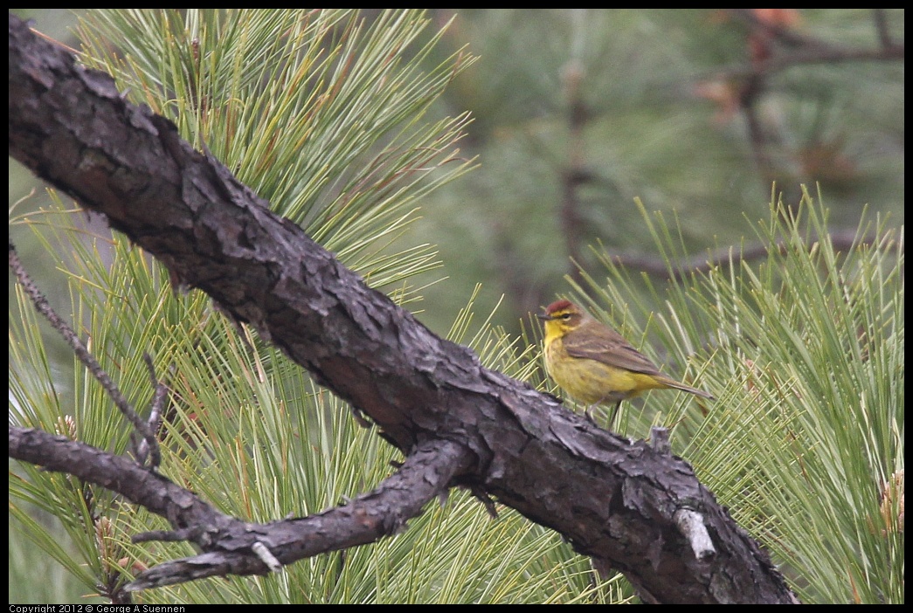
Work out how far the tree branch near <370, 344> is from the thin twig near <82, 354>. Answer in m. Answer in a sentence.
The straight-line distance between the tree branch near <370, 344> and the thin twig near <82, 354> is 0.185 m.
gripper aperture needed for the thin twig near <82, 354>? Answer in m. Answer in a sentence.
In reality, the thin twig near <82, 354> is 0.007 m wide.
